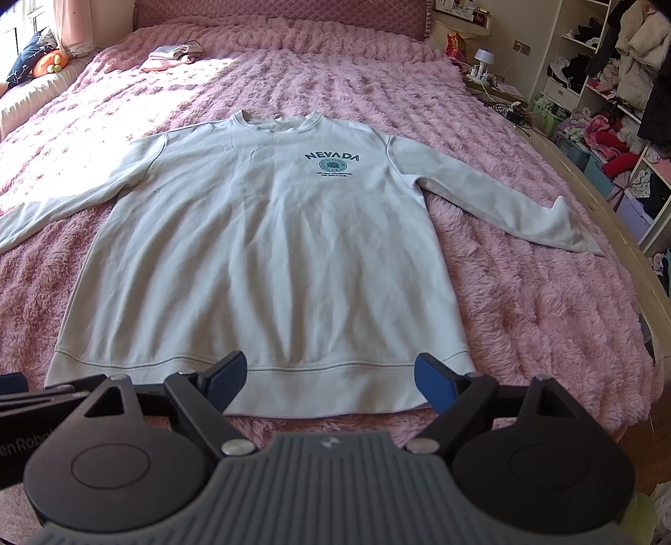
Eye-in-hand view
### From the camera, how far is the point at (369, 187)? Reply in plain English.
I'd estimate 49.5 cm.

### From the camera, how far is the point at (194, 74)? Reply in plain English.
I'd estimate 92.8 cm.

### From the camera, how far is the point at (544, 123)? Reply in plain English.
I'd estimate 190.5 cm.

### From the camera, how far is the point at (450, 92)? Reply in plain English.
I'd estimate 101.5 cm.

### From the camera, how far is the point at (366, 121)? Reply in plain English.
I'd estimate 67.5 cm.

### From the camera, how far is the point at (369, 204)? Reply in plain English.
I'd estimate 47.0 cm.

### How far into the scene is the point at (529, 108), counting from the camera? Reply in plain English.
I'd say 199.6 cm.

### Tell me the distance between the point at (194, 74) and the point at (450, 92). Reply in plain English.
approx 100.6 cm

